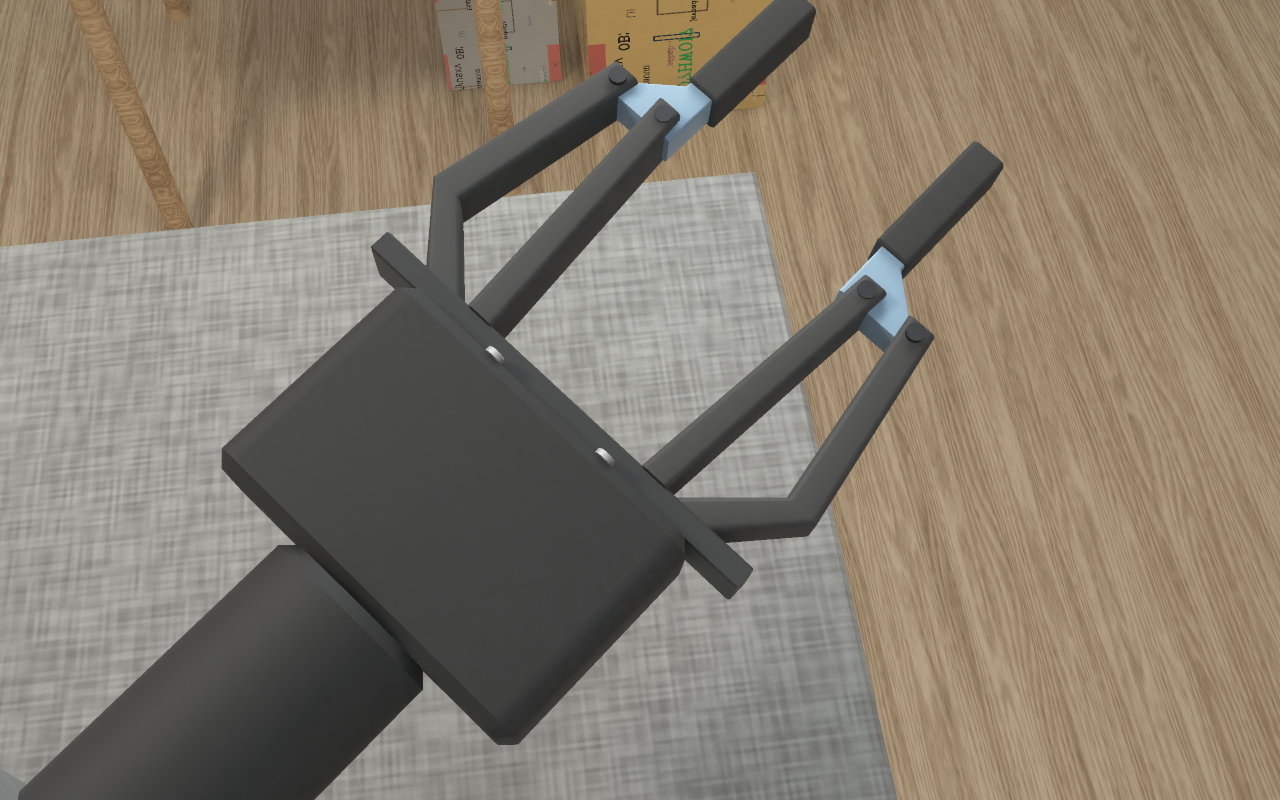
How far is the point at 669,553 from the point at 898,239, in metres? around 0.095m
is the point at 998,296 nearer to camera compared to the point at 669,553 no
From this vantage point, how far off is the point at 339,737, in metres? around 0.299m
